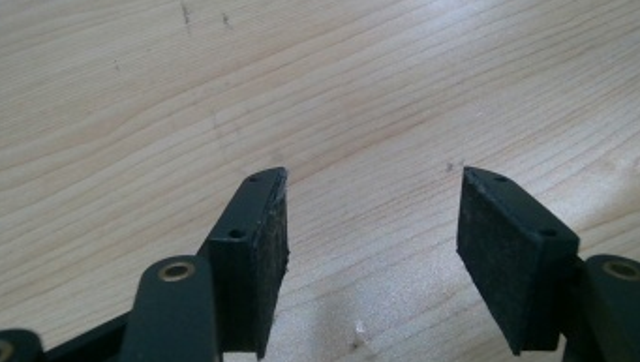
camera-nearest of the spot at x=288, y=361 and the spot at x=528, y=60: The spot at x=288, y=361
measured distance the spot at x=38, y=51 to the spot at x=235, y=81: 13.1 cm
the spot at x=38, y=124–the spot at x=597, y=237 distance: 25.3 cm
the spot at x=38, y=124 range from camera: 20.9 cm
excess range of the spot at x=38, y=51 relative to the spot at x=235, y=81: 3.8 cm
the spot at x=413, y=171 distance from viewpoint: 16.0 cm
